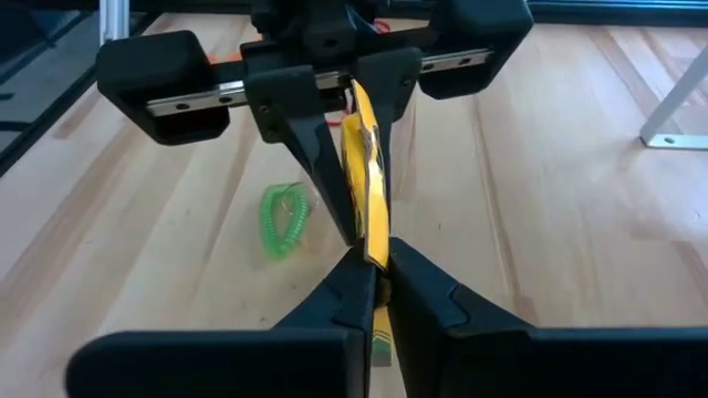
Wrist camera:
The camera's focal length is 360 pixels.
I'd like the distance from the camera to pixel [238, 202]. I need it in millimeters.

It's roughly 256 mm from the lens.

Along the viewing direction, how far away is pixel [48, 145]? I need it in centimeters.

Around 29.8 cm.

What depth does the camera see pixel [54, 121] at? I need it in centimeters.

Somewhere near 31.8 cm.

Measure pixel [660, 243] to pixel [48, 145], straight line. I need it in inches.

About 18.2 in apart.

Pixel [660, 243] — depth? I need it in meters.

Roughly 0.229 m.

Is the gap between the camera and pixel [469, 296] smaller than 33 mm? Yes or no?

no

